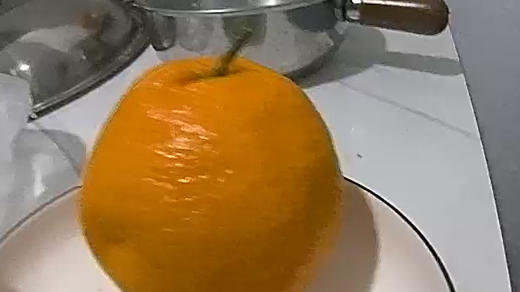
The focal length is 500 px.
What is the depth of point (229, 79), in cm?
15.1
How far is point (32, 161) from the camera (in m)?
0.29
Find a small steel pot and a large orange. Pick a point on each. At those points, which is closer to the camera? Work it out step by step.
Small steel pot: pixel (295, 36), depth ≈ 31.8 cm
Large orange: pixel (214, 182), depth ≈ 13.6 cm
Comparison: 13.6 < 31.8
Closer: large orange
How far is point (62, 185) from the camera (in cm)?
27.6
